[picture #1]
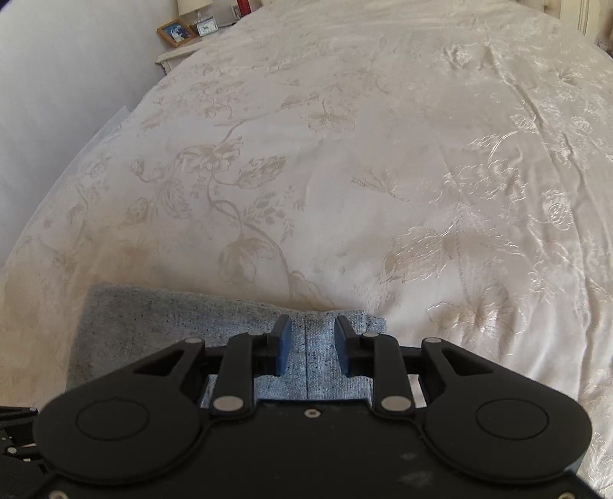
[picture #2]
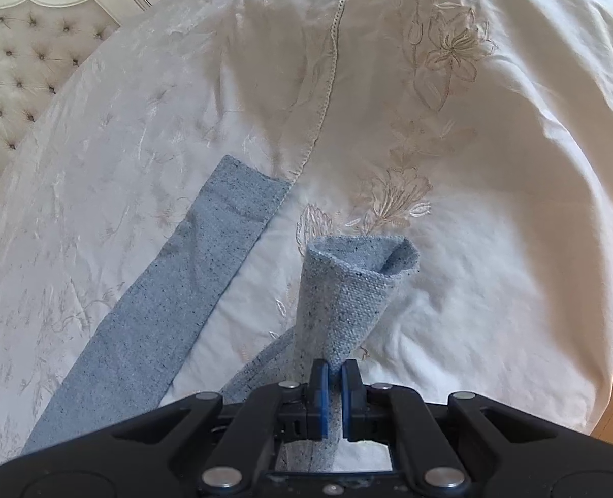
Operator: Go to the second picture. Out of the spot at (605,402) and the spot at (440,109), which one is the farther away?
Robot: The spot at (440,109).
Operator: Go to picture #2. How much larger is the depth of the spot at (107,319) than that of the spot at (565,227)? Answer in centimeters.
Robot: 22.6 centimeters.
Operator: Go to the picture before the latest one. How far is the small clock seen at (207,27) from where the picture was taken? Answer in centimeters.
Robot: 109.8 centimeters.
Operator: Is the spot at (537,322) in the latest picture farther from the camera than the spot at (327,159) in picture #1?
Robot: No.
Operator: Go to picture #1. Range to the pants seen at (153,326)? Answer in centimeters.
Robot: 18.1 centimeters.
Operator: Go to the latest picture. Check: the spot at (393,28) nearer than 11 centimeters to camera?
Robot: No.
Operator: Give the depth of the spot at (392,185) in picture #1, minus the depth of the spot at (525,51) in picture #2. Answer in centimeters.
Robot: 7.3 centimeters.
